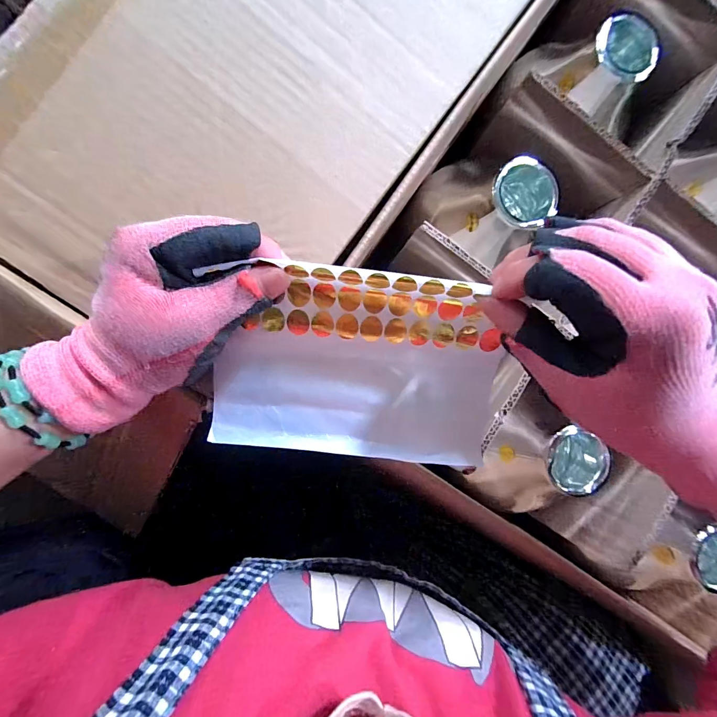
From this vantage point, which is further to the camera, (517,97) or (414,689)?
(517,97)

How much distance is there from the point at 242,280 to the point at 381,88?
0.17 meters

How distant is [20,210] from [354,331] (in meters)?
0.20

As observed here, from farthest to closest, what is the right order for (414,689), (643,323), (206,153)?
(206,153) → (414,689) → (643,323)

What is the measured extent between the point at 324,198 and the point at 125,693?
269 millimetres

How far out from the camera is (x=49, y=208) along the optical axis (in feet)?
0.69

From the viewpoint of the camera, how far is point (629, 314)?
0.12 metres

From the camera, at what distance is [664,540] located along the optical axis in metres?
0.29

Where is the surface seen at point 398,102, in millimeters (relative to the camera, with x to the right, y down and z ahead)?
(26, -167, 240)

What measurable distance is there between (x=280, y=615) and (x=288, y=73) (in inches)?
12.81

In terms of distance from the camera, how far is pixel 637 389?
0.13 m

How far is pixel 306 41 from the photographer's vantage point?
0.23 meters

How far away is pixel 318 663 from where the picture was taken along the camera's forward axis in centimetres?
19.4

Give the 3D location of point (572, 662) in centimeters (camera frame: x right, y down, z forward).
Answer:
(16.7, 23.8, 28.6)

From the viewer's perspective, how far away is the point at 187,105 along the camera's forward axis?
0.713ft

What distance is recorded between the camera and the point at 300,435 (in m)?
0.22

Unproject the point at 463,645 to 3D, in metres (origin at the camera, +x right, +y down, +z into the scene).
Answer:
(0.064, 0.176, 0.224)

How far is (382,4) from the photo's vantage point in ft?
0.77

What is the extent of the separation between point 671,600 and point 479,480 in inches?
9.12

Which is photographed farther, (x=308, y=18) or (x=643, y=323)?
(x=308, y=18)

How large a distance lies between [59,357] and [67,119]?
0.469 ft

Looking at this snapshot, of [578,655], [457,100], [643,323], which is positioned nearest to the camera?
[643,323]

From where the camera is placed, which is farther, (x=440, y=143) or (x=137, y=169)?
(x=440, y=143)
